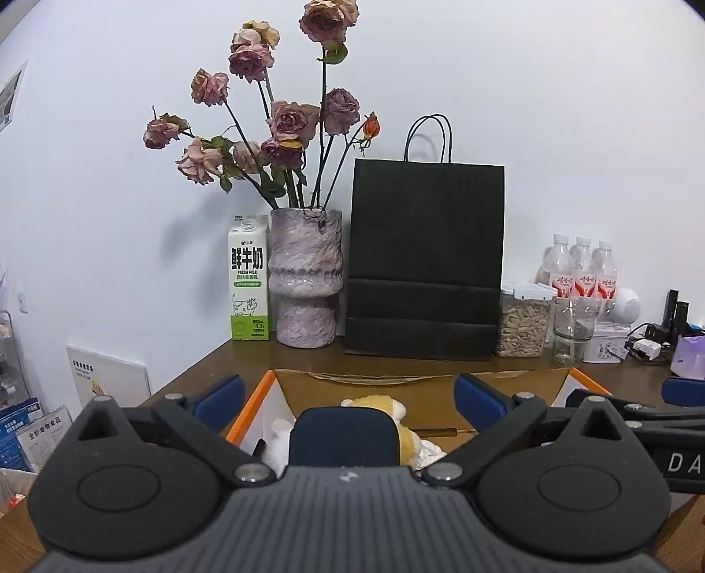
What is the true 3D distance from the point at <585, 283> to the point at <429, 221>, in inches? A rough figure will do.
14 inches
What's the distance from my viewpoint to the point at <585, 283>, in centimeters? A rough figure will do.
54 centimeters
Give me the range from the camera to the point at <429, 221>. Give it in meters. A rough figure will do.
0.51 meters
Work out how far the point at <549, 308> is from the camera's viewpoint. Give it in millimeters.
505 millimeters
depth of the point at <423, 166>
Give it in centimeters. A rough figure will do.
50 centimeters
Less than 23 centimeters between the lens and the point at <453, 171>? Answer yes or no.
no
